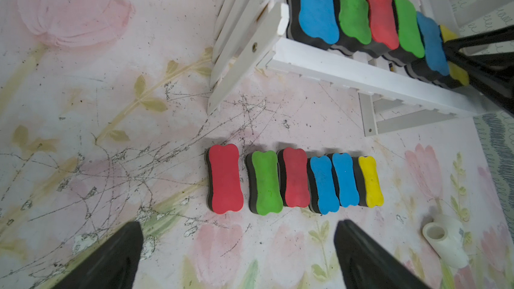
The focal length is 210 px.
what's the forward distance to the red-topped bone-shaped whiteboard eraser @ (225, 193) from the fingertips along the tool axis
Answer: Approx. 4.2in.
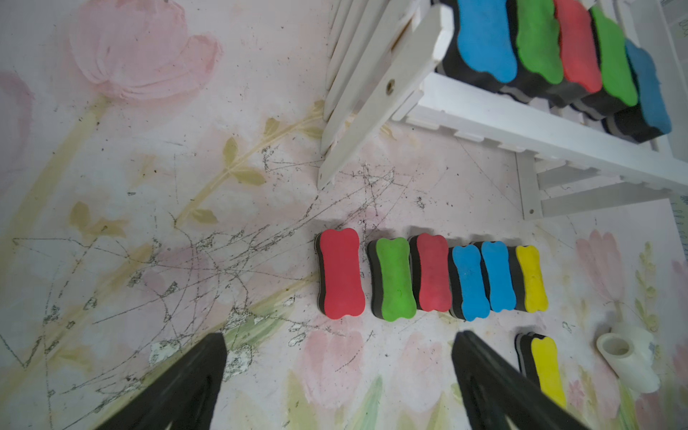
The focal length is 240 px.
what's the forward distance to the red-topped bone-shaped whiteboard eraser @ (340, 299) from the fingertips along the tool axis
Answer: Approx. 3.5in.
